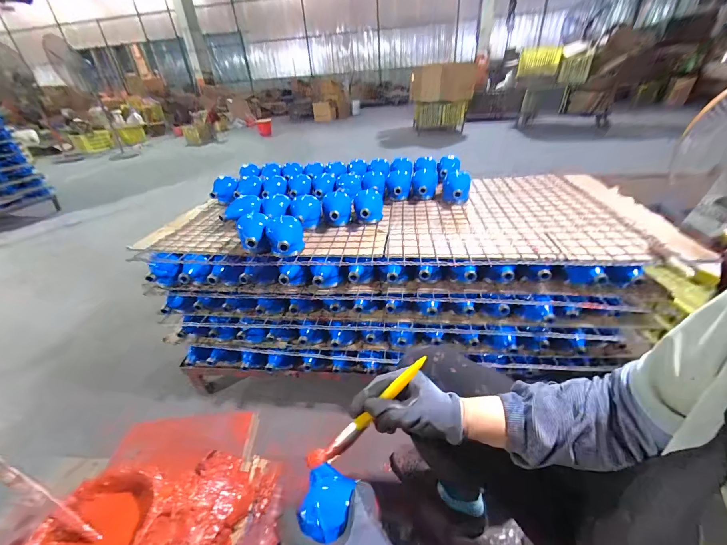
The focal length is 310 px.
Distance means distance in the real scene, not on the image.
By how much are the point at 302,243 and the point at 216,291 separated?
0.29 meters

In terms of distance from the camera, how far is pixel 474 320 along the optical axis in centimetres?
81.9

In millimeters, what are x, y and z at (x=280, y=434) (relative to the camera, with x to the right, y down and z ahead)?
(-246, 483, 912)

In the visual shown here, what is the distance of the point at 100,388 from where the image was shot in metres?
1.08

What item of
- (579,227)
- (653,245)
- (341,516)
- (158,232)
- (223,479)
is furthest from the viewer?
(158,232)

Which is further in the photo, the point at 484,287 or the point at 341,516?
the point at 484,287

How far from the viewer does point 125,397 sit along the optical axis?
1089 mm

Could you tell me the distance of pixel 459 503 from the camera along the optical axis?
661 mm

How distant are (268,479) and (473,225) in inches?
30.71

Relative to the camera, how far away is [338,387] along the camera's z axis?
1.28 metres

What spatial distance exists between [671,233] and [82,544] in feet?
4.02

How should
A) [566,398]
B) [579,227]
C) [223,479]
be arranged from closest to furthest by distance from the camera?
[566,398] → [223,479] → [579,227]

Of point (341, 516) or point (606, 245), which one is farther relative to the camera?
point (606, 245)

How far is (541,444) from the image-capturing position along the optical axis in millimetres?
352

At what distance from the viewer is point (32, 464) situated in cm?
89.5

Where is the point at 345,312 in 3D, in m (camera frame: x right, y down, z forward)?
(-0.053, 0.114, 0.881)

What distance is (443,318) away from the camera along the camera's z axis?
842mm

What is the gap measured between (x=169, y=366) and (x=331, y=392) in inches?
27.15

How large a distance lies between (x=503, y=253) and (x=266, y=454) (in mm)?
831

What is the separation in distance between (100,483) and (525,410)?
0.59 m

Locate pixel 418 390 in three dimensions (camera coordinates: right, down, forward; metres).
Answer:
(0.069, 0.147, 0.381)

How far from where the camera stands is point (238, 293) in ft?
2.74

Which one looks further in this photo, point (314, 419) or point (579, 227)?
point (314, 419)
